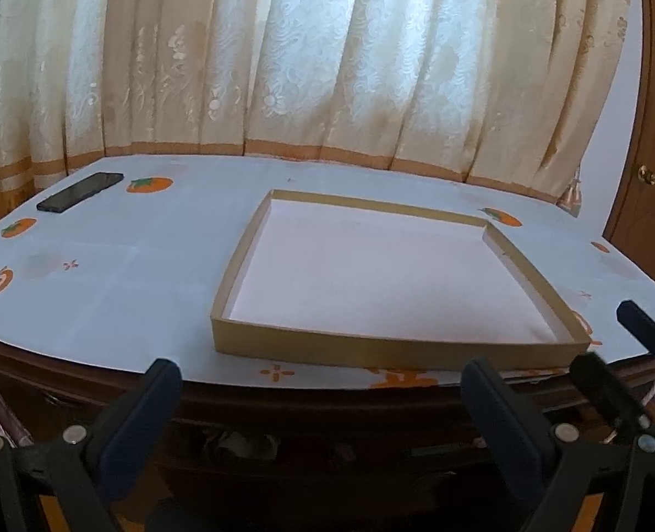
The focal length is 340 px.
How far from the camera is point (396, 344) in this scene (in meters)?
0.20

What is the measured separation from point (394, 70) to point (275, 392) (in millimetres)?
637

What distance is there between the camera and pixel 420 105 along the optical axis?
2.043 feet

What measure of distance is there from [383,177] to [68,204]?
1.855 ft

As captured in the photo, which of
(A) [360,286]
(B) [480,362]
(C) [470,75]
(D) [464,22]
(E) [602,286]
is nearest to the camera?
(B) [480,362]

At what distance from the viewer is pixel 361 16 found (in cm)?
50.5

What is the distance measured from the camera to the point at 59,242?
294 mm

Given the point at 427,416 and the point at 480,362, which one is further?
the point at 427,416

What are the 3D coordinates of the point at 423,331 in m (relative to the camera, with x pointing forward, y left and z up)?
(0.259, -0.077, -0.052)

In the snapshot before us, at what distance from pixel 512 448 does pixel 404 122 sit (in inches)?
27.12

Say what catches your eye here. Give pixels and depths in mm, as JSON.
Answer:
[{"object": "table", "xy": [121, 286], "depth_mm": 252}, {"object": "shallow cardboard tray", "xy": [385, 349], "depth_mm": 206}, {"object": "dark phone", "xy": [80, 193], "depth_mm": 409}]

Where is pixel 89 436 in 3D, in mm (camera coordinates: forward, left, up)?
(61, 59, -43)

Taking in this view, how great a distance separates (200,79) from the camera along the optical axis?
0.56 meters

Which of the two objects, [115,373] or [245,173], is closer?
[115,373]

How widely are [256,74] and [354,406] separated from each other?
608mm

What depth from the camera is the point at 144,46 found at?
1.610 feet

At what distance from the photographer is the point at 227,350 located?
20.8cm

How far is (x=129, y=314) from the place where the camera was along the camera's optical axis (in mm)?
225
